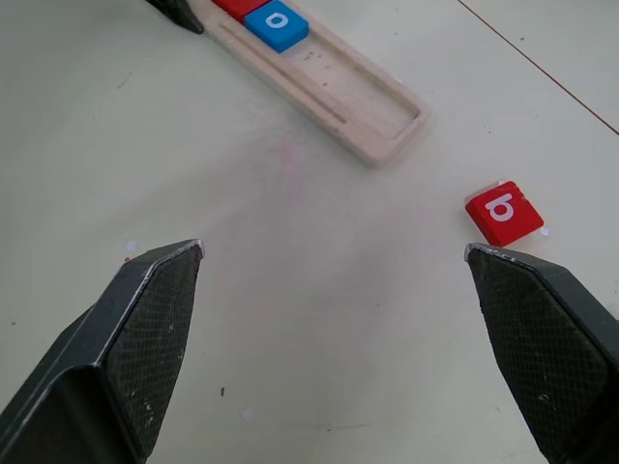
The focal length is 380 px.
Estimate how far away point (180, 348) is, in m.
0.08
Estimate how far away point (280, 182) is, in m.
0.20
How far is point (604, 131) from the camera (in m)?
0.23
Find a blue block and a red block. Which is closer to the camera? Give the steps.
Blue block: pixel (274, 21), depth ≈ 24.8 cm
Red block: pixel (504, 215), depth ≈ 19.8 cm
Depths: 19.8 < 24.8
Closer to the camera: red block
